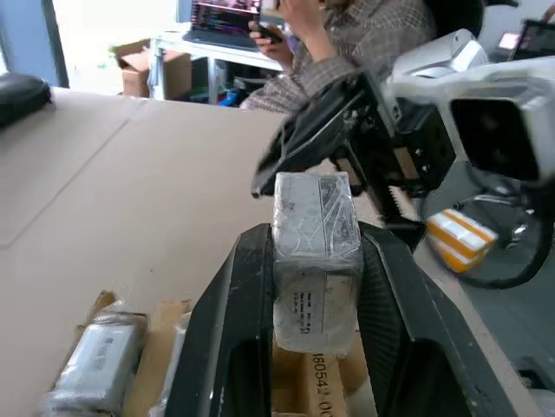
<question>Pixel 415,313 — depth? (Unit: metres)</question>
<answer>0.062 metres</answer>
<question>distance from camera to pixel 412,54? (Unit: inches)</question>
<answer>8.4 inches</answer>
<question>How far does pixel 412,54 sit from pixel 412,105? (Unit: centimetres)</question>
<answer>7.0 centimetres</answer>
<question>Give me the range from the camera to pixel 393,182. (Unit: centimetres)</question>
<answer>18.3 centimetres</answer>
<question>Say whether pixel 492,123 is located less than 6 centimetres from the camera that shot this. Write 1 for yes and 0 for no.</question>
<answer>0</answer>
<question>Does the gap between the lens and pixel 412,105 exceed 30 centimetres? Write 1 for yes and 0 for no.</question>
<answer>0</answer>
